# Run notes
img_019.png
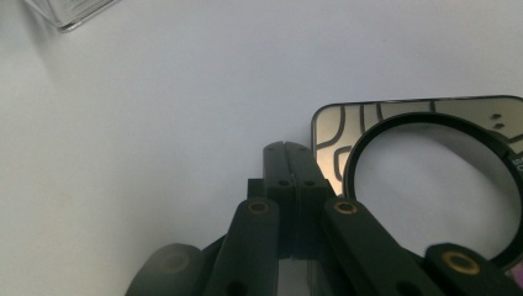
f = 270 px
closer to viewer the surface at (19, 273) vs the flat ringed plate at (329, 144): flat ringed plate at (329, 144)
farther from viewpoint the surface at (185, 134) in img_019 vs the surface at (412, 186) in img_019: surface at (185, 134) in img_019
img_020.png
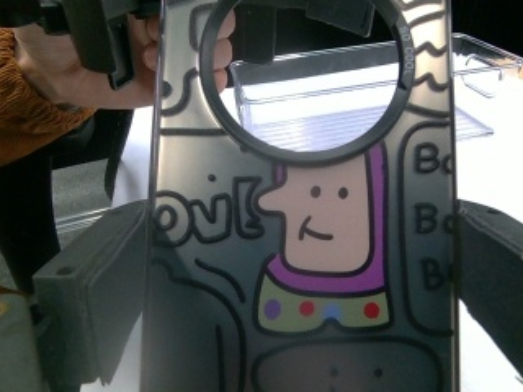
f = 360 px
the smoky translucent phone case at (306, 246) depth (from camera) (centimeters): 7.7
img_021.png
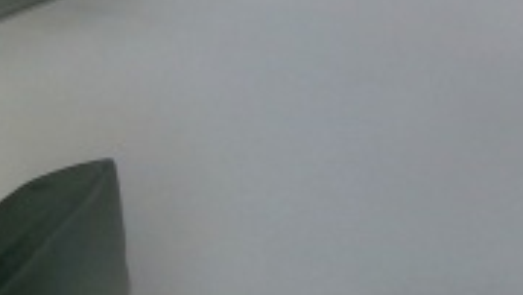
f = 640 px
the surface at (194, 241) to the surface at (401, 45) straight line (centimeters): 15.8
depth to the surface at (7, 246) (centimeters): 7.2
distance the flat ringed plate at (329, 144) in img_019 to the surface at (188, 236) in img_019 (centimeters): 6.8
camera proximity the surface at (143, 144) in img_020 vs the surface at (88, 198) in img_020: surface at (143, 144) in img_020
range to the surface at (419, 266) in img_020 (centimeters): 7.5
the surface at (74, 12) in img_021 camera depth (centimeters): 41.8
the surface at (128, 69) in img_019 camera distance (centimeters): 15.7
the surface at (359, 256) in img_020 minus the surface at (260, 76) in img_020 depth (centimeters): -29.0
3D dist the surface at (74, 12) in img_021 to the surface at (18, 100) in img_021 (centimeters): 10.8
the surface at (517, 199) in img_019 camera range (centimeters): 7.8
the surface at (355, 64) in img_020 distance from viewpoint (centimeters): 37.3
